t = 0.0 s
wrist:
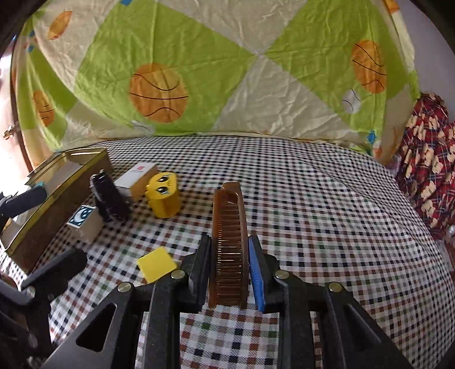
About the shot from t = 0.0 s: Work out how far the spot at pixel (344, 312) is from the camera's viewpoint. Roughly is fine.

4 centimeters

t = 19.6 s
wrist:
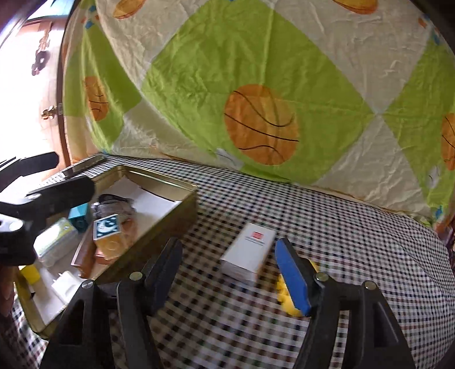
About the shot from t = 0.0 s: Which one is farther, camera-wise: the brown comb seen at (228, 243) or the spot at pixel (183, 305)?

the brown comb seen at (228, 243)

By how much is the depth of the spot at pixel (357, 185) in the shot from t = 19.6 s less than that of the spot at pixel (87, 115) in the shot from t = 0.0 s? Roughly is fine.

8 centimeters

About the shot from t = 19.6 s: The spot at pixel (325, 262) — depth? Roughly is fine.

20 centimeters

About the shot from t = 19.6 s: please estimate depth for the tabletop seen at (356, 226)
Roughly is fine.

26 centimeters

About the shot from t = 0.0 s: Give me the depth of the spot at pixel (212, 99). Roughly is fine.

37 centimeters

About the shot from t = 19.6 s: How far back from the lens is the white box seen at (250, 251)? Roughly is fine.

19 centimeters

